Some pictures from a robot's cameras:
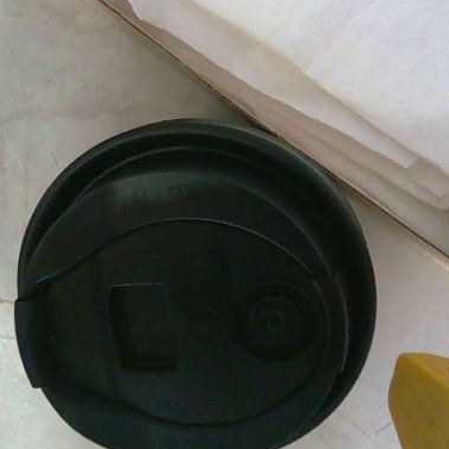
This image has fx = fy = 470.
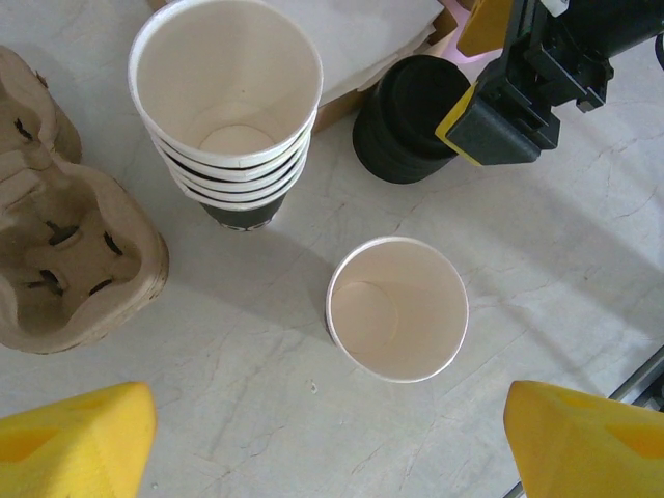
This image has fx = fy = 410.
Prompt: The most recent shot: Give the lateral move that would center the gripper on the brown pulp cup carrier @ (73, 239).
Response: left by 18 cm

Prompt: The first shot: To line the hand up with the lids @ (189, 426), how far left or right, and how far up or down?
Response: left by 0 cm and down by 2 cm

